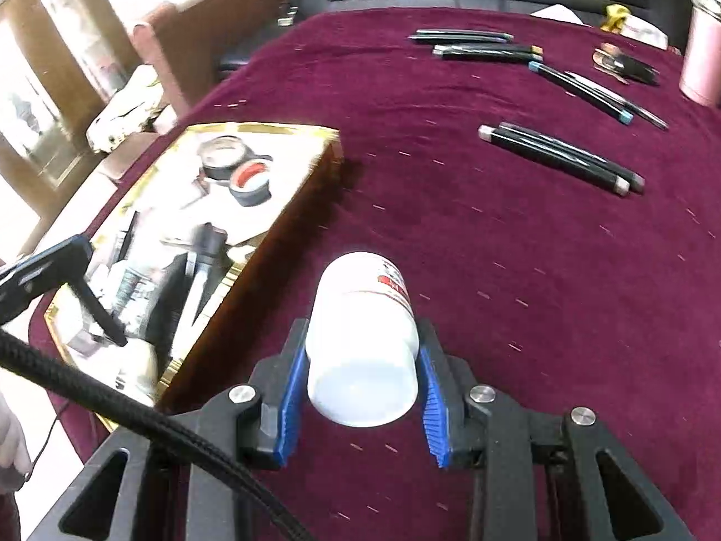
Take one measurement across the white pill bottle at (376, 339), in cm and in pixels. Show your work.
Real size ≈ 3.3 cm
Edges: (306, 339), (418, 339)
Size in the image = 418 − 306 = 112 px
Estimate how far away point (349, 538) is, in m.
0.147
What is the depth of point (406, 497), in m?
0.158
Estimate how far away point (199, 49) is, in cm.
113.9
